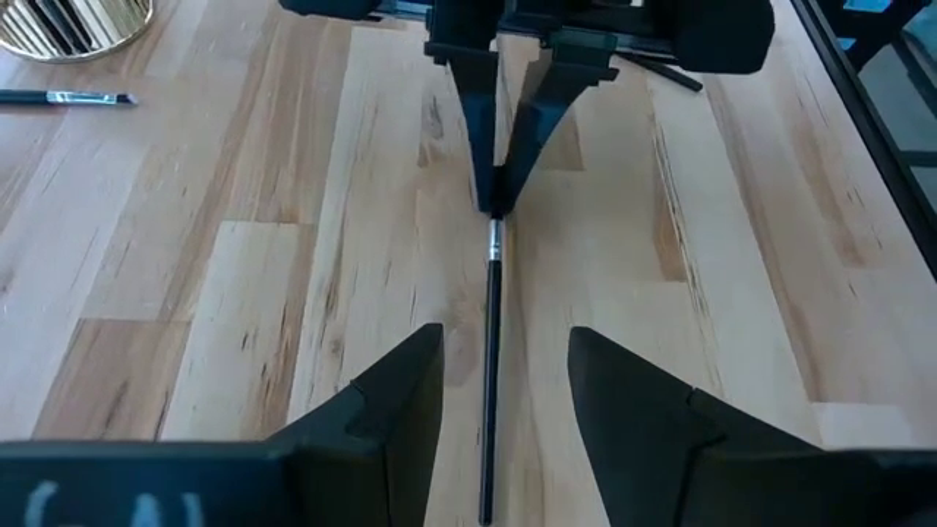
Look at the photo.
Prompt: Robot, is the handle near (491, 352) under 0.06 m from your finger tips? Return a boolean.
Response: false

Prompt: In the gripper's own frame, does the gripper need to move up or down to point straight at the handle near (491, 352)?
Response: down

